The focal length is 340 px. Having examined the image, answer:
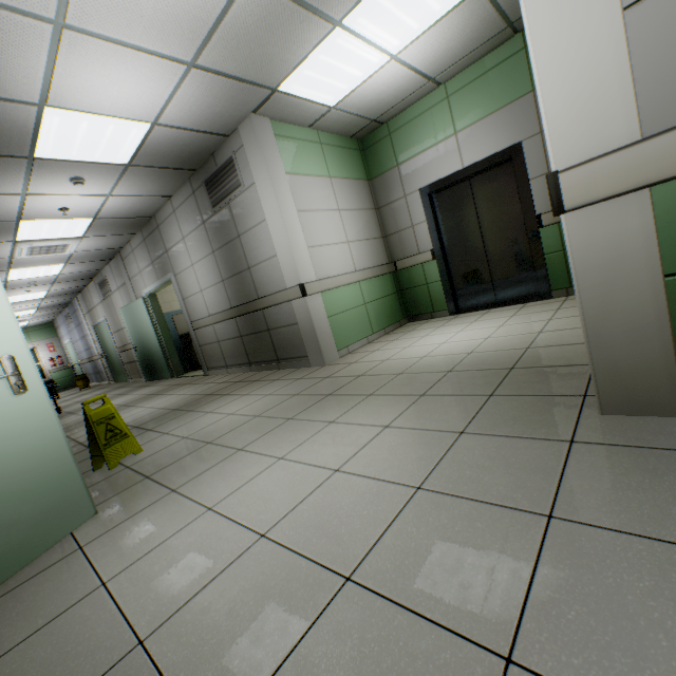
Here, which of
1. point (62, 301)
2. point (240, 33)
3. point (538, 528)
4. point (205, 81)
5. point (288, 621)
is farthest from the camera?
point (62, 301)

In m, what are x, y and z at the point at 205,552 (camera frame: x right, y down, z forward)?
(-0.57, 0.93, 1.46)

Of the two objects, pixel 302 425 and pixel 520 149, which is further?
pixel 520 149

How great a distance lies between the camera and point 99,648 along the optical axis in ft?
3.72

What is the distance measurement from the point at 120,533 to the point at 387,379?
87.4 inches

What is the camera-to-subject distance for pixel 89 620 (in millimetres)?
1270

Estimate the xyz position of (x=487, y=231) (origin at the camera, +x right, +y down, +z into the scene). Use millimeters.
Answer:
(2242, -1592, 5070)

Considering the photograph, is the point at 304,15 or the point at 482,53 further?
the point at 482,53

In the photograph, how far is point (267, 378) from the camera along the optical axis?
4867 millimetres

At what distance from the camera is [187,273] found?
636 cm

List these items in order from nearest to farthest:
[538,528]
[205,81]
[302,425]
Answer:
[538,528] → [302,425] → [205,81]

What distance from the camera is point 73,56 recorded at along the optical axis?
2703 millimetres

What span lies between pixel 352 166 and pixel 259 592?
228 inches

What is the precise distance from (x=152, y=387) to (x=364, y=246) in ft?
19.1

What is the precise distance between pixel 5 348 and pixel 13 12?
2.31 meters

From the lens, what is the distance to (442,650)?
0.84 metres

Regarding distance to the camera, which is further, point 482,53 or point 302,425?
point 482,53

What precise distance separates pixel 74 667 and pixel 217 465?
4.16ft

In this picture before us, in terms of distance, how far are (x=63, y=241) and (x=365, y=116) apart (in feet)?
19.5

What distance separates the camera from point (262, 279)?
16.3ft

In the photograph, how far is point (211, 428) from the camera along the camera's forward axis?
3.25 meters

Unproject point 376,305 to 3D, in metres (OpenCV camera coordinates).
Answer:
(0.64, -0.54, 5.62)

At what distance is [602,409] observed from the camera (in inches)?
63.7
